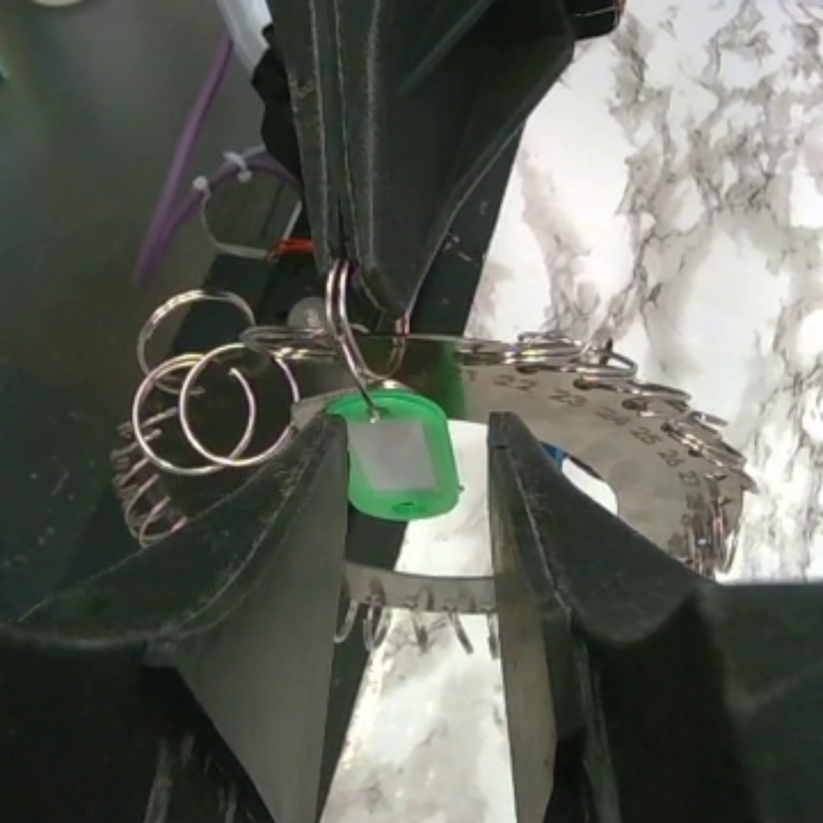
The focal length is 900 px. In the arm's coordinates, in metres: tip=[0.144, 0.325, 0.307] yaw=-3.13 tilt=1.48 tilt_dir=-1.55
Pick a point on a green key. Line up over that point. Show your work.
Green key: pixel (403, 458)
Going straight down, the gripper lands at: (417, 448)
Offset right in the image ≈ -0.003 m
Offset up in the image ≈ 0.001 m
Image right, in the arm's axes = (cos(yaw), sin(yaw)) = (cos(-3.13), sin(-3.13)) = (-1.000, -0.012)
Image up, in the arm's axes = (-sin(yaw), cos(yaw)) = (0.012, -1.000)
Move = offset right * image right + offset up * image up = -0.003 * (-1.000, -0.012) + 0.001 * (0.012, -1.000) = (0.003, -0.001) m
New position = tip + move = (0.144, 0.325) + (0.003, -0.001) = (0.147, 0.324) m
Distance to move = sqrt(0.003^2 + (-0.001)^2) = 0.003 m
Lined up before moving (within 0.02 m)? 0.003 < 0.02, so yes
